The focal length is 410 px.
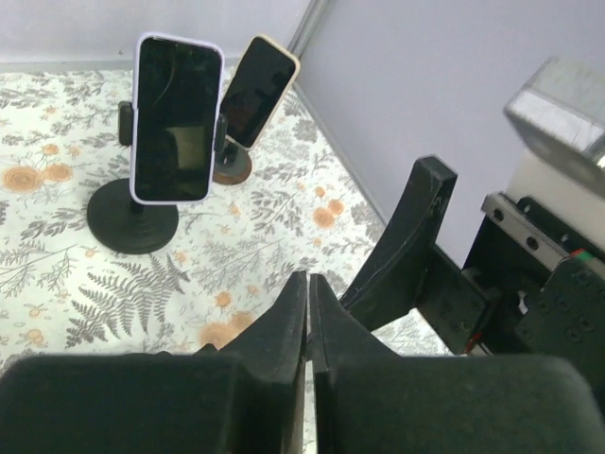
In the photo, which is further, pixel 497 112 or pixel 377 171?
pixel 377 171

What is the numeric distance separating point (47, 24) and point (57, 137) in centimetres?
16.7

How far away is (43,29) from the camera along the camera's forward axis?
58.6cm

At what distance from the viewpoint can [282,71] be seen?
53.9 centimetres

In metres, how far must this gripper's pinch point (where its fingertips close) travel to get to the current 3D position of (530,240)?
0.098

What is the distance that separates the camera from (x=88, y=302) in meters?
0.474

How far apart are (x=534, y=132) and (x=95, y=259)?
49.9 centimetres

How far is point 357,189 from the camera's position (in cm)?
76.9

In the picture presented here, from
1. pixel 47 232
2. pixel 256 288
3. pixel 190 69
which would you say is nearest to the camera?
pixel 190 69

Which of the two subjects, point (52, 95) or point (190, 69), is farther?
point (52, 95)

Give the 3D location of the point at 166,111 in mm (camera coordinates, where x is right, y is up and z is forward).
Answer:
(-119, 102, 362)

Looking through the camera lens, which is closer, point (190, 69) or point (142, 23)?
point (190, 69)

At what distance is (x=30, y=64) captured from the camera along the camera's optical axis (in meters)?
0.601

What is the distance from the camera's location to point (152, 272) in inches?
20.61

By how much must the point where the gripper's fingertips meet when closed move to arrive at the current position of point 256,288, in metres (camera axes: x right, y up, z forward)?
(-0.067, -0.067, 0.425)

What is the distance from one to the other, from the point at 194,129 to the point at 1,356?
0.991ft

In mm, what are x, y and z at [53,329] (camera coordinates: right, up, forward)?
(-270, -111, 445)

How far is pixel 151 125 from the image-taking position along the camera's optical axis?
36.1 centimetres

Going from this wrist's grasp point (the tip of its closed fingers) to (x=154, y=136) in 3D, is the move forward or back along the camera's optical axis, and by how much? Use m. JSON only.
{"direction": "forward", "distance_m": 0.218}

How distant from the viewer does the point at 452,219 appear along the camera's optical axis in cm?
72.5

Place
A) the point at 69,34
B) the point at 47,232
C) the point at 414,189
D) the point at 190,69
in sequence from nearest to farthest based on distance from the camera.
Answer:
the point at 414,189 < the point at 190,69 < the point at 47,232 < the point at 69,34

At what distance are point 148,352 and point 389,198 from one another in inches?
28.48

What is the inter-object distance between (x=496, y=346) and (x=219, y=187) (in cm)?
58.4

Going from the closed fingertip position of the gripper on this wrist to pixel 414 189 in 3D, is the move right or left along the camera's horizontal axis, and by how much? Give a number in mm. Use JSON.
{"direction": "right", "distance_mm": 52}

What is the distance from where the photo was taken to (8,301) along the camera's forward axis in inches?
17.38

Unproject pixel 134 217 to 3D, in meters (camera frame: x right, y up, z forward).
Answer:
(-0.217, 0.013, 0.533)

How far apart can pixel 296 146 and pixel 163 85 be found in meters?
0.419
